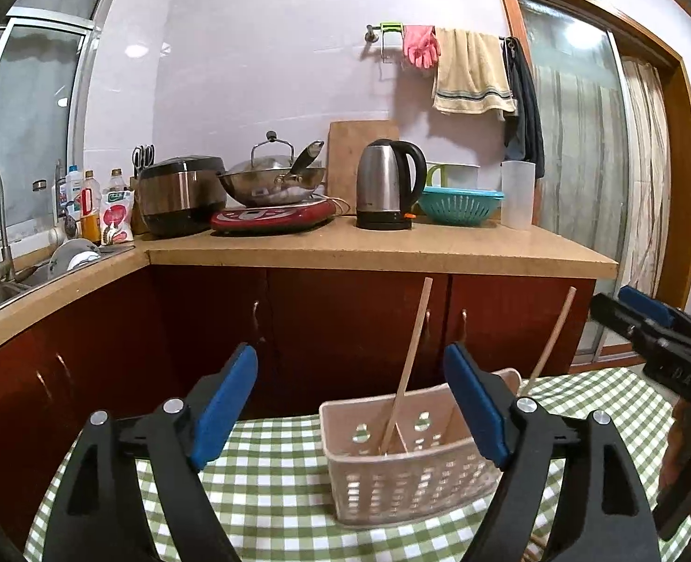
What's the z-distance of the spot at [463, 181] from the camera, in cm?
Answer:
Its depth is about 78.6 cm.
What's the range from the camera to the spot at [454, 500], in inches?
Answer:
I'd say 8.4 in.
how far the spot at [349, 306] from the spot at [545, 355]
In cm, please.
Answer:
My estimate is 39.7 cm.
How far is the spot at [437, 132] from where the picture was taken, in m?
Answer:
The camera is 0.922 m from the spot at [437, 132].
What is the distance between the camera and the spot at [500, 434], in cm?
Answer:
Its depth is about 6.4 cm.
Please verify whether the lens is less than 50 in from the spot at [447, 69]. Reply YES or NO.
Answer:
YES
